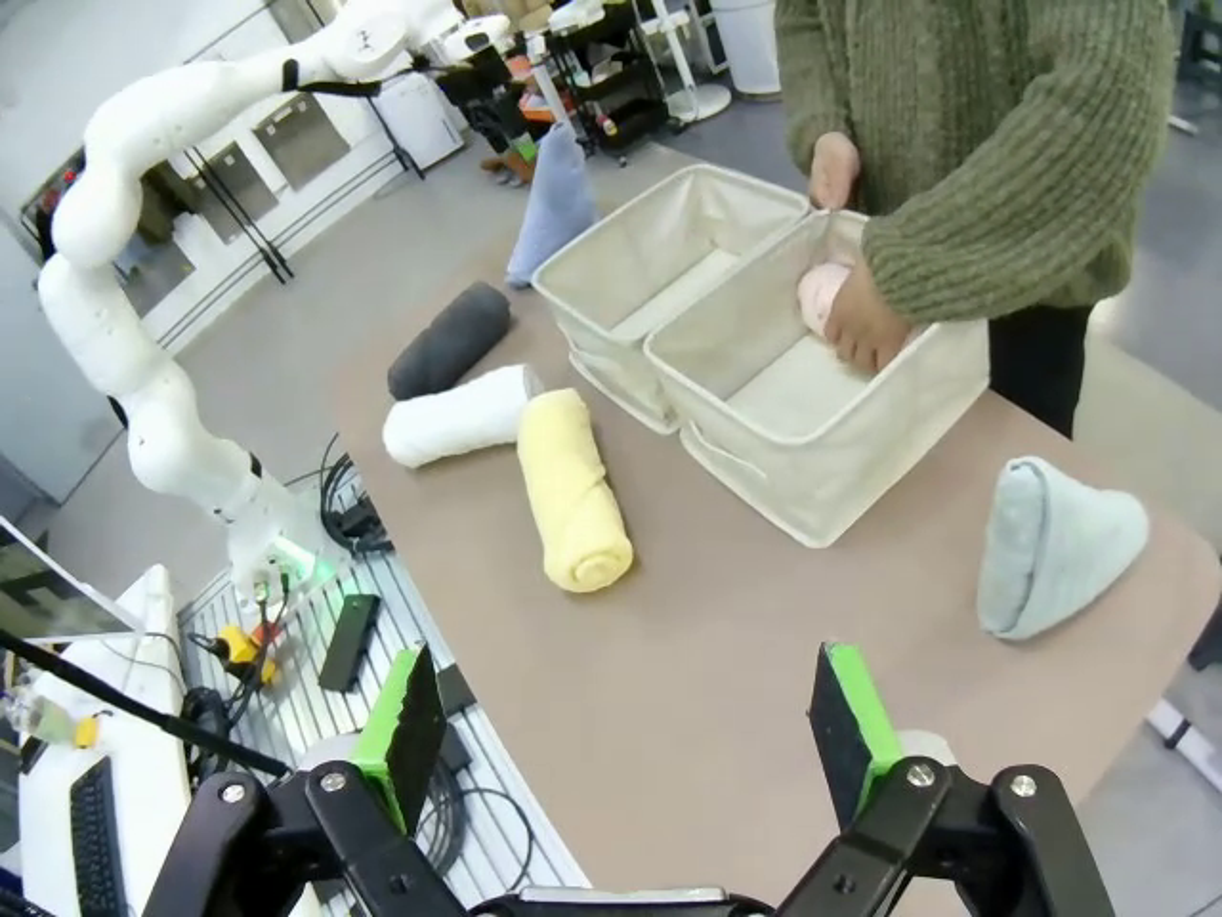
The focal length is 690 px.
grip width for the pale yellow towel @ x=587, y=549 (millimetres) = 76
